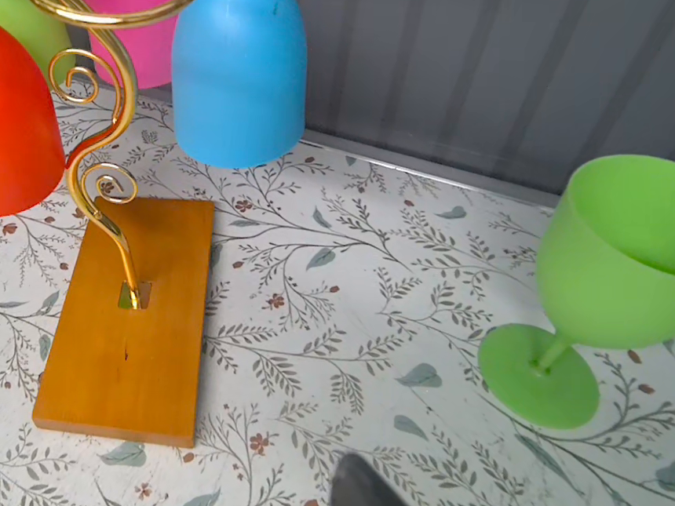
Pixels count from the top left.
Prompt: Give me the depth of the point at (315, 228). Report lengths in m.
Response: 0.529

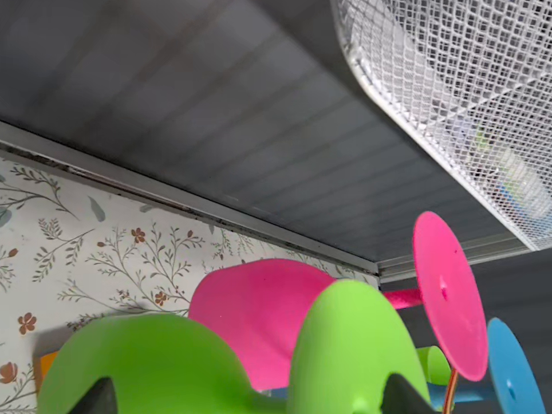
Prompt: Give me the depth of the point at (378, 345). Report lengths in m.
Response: 0.135

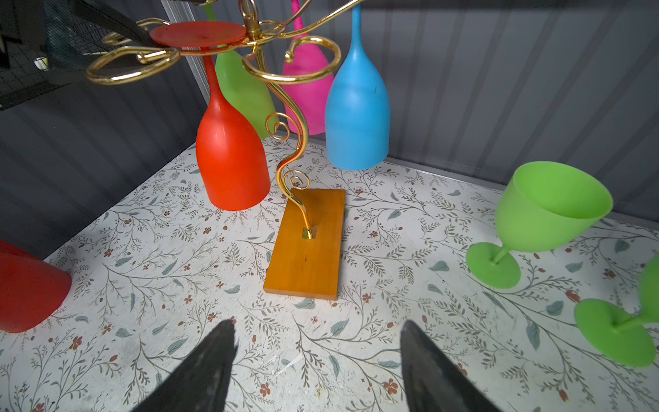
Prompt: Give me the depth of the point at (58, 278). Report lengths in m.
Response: 0.430

